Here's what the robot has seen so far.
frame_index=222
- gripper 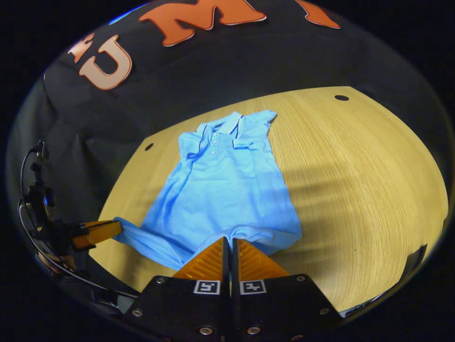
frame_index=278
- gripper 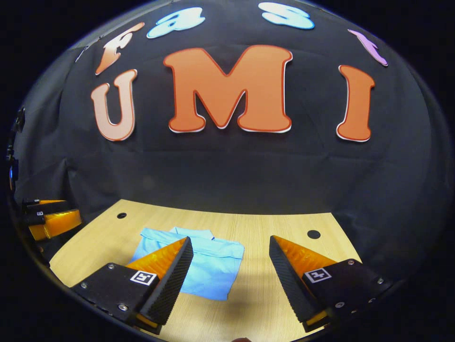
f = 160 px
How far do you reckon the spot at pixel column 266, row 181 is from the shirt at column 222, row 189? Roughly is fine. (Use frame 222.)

I get 8 centimetres.

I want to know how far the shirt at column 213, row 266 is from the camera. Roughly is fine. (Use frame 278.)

Depth: 34 centimetres.

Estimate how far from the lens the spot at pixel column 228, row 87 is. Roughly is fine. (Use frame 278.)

36 centimetres or so.

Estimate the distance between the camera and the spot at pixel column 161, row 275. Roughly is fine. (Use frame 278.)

Roughly 7 centimetres.

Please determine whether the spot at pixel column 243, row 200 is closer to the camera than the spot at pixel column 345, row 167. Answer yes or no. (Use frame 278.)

No.

